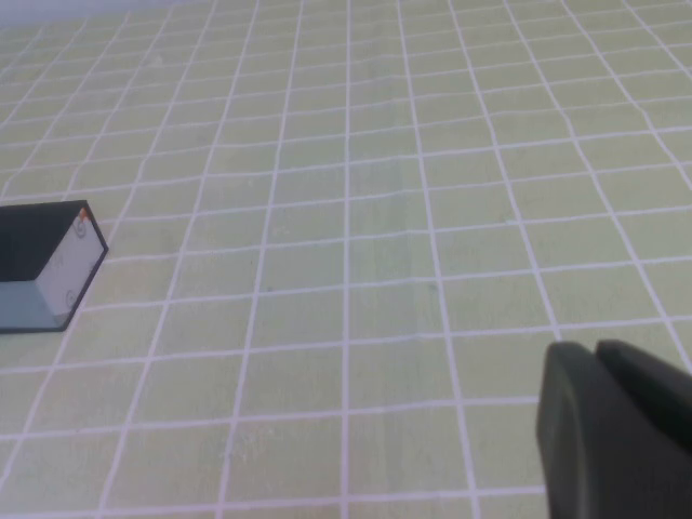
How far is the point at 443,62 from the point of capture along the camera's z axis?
1.851 feet

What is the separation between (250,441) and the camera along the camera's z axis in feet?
0.956

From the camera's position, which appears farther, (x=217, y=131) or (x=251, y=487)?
(x=217, y=131)

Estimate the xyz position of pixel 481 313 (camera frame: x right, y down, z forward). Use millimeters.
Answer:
(70, 20, 334)

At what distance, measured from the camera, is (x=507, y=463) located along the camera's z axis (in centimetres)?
26.8

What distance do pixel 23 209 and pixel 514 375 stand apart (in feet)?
0.941

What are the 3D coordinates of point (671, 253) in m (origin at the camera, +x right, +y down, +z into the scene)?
(0.173, -0.011, 0.350)

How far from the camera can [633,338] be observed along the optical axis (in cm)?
30.9

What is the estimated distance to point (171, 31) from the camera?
0.704 meters

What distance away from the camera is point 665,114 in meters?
0.454

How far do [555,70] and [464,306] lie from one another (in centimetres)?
27.7

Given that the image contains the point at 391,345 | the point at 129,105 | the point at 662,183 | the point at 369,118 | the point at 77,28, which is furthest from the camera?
the point at 77,28

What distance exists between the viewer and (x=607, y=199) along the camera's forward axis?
15.39 inches

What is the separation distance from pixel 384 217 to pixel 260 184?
99mm

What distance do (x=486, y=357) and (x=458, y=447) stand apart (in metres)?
0.052

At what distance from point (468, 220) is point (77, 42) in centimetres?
52.9

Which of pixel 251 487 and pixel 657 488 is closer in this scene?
pixel 657 488

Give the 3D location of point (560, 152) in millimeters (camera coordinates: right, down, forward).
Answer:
(143, -80, 435)

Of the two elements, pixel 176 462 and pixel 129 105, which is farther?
pixel 129 105

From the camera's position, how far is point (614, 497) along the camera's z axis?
0.227ft

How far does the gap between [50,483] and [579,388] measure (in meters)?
0.261

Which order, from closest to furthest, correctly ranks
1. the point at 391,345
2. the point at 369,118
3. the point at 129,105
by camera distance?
1. the point at 391,345
2. the point at 369,118
3. the point at 129,105

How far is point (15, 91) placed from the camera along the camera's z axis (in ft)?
2.077
